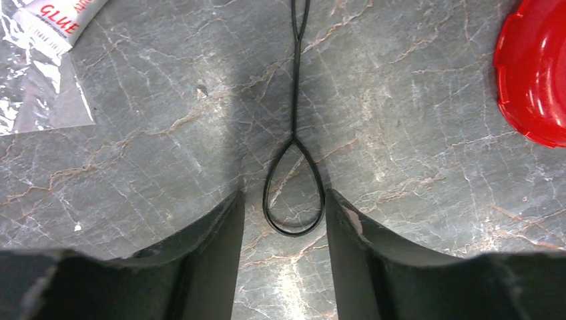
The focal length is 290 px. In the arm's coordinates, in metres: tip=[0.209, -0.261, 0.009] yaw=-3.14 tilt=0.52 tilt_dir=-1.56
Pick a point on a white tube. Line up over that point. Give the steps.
White tube: pixel (53, 20)
Going straight down, the gripper lands at: (283, 194)
Gap right in the picture ≈ -0.090 m
Gap up in the picture ≈ 0.082 m
Picture right, in the arm's axes = (cos(yaw), sin(yaw)) = (cos(-3.14), sin(-3.14)) = (-1.000, -0.002)
Picture up, in the arm's axes = (-sin(yaw), cos(yaw)) = (0.002, -1.000)
Move = gap right * picture right + gap up * picture up = -0.090 * (-1.000, -0.002) + 0.082 * (0.002, -1.000) = (0.090, -0.082) m
New position = tip + move = (0.209, -0.261) + (0.090, -0.082) = (0.299, -0.343) m
Distance to move = sqrt(0.090^2 + (-0.082)^2) = 0.122 m
Lined up before moving (within 0.02 m)? 0.122 >= 0.02, so no
